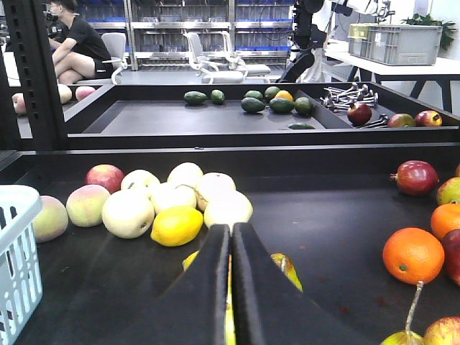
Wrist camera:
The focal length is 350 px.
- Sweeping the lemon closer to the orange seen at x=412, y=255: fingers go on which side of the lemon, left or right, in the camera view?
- Left.
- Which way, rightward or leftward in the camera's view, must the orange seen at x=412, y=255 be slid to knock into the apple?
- Leftward.
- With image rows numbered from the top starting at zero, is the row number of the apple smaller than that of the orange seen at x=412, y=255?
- Yes.
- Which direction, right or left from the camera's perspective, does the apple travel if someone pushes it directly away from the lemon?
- Left.
